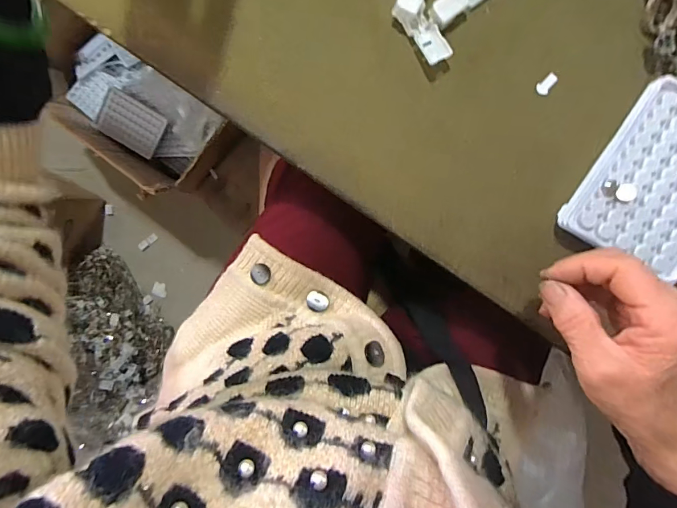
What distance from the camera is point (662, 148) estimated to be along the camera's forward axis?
1.079 feet

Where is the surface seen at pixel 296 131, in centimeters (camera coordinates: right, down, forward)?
(-3.6, -10.2, 33.2)

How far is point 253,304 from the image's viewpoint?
1.305 feet

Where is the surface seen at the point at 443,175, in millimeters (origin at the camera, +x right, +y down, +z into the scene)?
(86, -66, 345)

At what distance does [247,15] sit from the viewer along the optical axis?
0.323 meters

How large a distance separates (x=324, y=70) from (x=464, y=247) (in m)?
0.188

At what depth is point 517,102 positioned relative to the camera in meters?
0.340

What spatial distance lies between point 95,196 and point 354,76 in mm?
892

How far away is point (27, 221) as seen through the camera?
23.5 cm

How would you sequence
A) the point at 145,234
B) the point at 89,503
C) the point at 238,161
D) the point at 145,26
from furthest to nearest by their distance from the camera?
1. the point at 145,234
2. the point at 238,161
3. the point at 145,26
4. the point at 89,503

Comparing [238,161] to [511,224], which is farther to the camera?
[238,161]

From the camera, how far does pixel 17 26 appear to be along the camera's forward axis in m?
0.200

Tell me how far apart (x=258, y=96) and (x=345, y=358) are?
230mm

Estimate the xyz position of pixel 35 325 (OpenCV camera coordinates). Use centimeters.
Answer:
(-16.7, 3.9, 20.6)

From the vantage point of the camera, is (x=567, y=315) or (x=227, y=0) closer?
(x=567, y=315)

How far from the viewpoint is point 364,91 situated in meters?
0.335

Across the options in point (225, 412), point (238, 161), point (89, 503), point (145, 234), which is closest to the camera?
point (89, 503)

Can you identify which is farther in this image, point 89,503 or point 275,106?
point 275,106

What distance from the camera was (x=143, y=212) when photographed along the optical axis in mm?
1026

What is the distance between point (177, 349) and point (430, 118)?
1.098 feet

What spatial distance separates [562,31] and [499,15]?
0.052m

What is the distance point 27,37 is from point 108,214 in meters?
0.929

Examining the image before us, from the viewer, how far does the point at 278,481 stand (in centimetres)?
19.5
